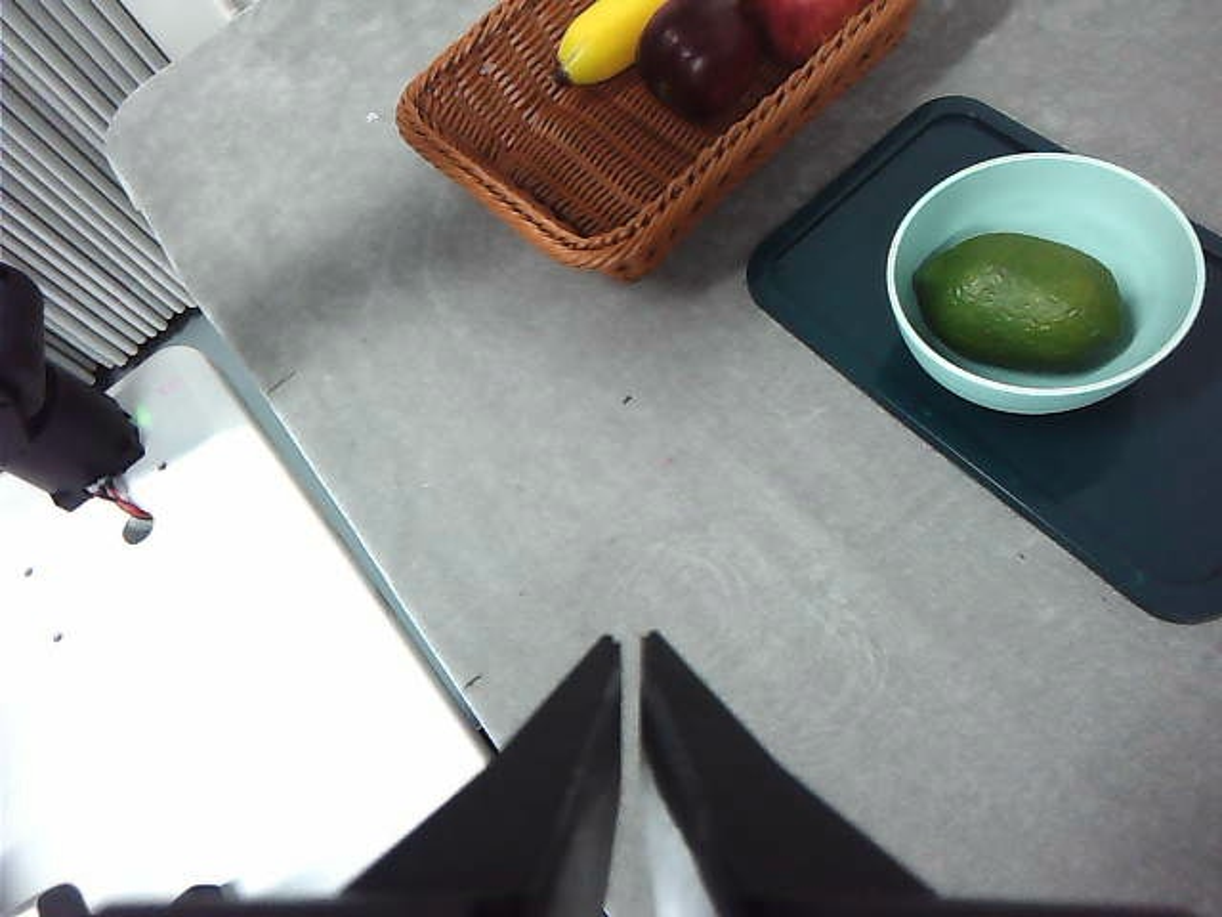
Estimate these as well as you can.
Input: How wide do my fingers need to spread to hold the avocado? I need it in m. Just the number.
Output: 0.057
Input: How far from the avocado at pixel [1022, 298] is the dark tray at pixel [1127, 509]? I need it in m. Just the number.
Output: 0.099
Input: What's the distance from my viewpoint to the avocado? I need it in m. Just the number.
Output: 0.359
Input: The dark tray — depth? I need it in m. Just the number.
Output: 0.362
